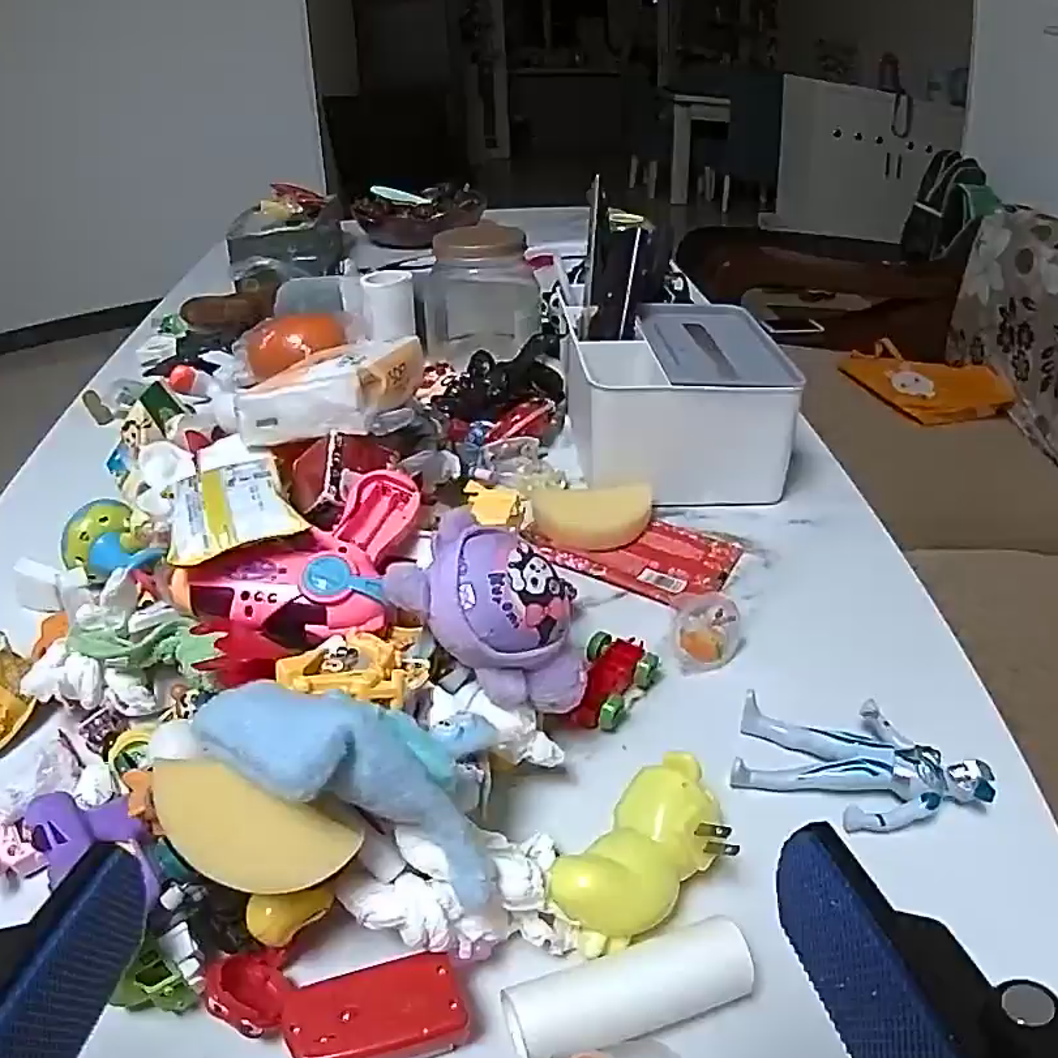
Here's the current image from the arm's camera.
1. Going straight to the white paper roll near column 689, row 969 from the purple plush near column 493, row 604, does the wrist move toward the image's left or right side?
right
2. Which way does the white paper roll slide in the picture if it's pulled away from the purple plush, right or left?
right
